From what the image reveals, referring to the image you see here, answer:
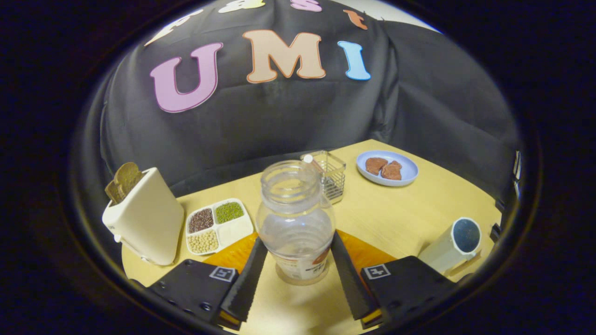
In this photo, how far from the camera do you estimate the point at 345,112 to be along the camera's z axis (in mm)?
628

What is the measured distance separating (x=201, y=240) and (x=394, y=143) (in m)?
1.113

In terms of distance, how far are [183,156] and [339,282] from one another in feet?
1.977

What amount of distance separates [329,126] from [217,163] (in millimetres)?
483

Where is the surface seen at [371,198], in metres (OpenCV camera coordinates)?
(0.168, 0.082, 0.315)

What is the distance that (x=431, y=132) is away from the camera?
617mm

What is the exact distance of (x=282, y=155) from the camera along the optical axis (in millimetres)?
602

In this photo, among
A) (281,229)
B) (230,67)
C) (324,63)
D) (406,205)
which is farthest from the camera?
(324,63)

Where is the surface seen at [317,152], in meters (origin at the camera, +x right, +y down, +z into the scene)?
(0.044, -0.039, 0.338)

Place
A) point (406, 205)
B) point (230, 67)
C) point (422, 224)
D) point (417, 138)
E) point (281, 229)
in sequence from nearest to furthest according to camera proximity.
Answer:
point (281, 229) → point (422, 224) → point (406, 205) → point (230, 67) → point (417, 138)

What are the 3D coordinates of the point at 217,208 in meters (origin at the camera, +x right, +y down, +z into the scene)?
(-0.182, 0.104, 0.298)

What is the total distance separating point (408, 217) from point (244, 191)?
1.291 feet

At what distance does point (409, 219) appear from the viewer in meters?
0.243

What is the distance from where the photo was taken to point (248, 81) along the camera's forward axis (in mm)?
427

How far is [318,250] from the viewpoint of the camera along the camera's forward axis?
0.327 ft

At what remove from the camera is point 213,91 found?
0.395m

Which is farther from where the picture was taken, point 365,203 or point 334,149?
point 334,149

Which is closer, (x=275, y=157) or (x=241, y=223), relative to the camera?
(x=241, y=223)

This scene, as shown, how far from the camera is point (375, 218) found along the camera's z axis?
0.863 feet

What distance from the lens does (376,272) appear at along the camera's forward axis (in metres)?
0.057

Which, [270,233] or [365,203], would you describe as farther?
[365,203]

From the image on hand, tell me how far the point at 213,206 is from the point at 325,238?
0.296m

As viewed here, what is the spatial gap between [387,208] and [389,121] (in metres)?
0.731
